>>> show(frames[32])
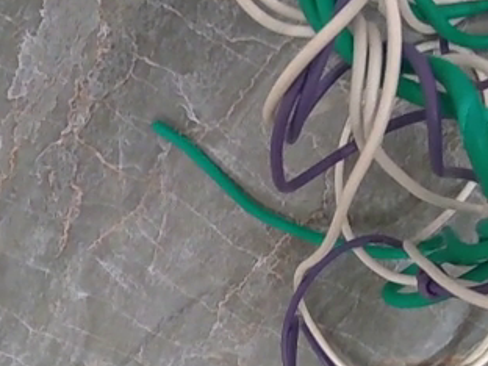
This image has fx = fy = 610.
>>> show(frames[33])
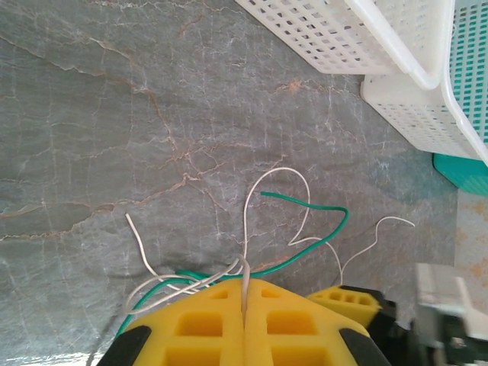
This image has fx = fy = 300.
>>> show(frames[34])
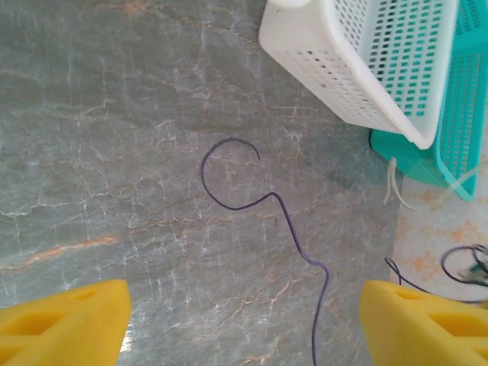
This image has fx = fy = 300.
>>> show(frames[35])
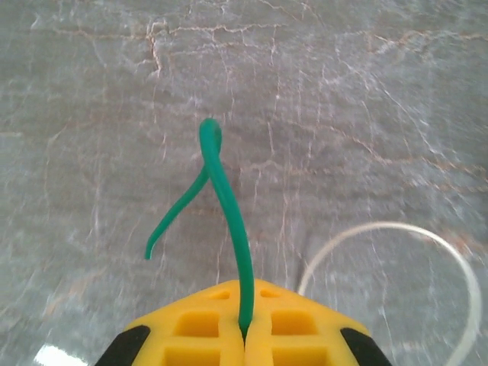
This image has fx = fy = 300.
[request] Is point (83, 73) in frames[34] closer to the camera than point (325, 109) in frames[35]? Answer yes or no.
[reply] no
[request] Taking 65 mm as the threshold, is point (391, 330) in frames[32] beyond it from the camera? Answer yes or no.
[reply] yes
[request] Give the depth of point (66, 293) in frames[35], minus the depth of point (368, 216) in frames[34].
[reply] -376 mm
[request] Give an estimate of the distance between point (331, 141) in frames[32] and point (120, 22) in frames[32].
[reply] approx. 66 mm
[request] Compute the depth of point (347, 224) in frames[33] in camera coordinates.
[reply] approx. 356 mm
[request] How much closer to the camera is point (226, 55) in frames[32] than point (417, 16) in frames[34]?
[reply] 240 mm
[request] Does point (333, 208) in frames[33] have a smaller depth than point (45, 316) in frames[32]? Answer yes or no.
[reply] no
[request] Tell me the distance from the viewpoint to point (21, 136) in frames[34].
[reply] approx. 175 mm
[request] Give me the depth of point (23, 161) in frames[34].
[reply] approx. 177 mm
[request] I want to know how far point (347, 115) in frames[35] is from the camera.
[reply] approx. 128 mm
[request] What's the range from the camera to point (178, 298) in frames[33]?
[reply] approx. 213 mm
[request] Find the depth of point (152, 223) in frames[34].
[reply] approx. 234 mm
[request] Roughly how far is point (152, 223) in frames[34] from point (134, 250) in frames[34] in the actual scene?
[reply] approx. 24 mm
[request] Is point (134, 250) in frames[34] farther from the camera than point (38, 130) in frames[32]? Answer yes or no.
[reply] yes
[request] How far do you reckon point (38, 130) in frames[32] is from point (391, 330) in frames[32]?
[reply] approx. 114 mm
